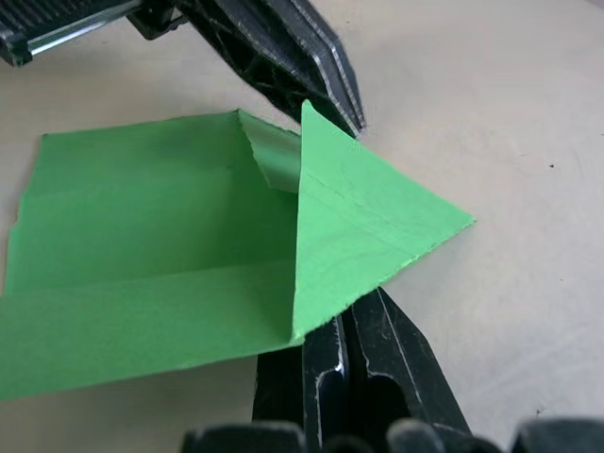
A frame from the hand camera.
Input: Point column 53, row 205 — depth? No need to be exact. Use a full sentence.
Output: The estimated depth of point column 53, row 205 from the camera is 124 millimeters.
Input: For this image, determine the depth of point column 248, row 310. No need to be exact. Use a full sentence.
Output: In camera coordinates, point column 248, row 310 has a depth of 64 millimeters.
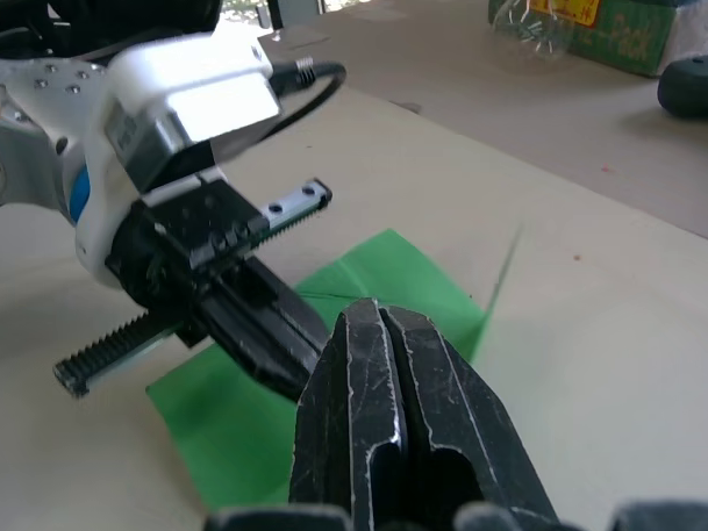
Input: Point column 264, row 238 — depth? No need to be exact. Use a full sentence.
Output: The estimated depth of point column 264, row 238 from the camera is 169 millimeters.
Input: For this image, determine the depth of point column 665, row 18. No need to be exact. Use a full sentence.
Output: In camera coordinates, point column 665, row 18 has a depth of 339 millimeters.
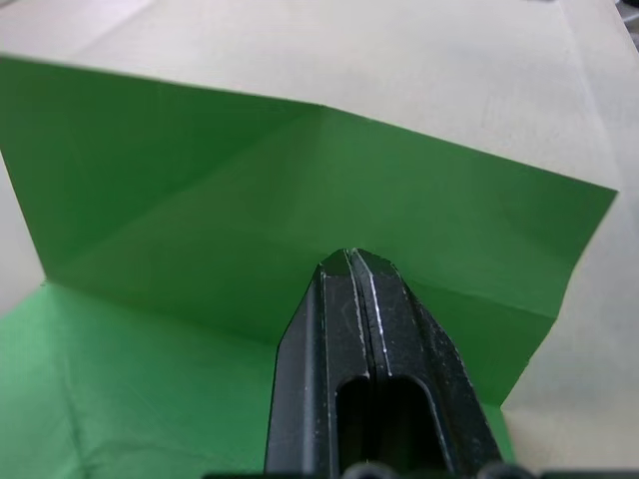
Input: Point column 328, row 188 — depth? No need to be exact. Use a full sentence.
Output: The estimated depth of point column 328, row 188 from the camera is 95 millimeters.
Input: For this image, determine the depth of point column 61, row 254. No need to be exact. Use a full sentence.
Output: In camera coordinates, point column 61, row 254 has a depth of 108 millimeters.
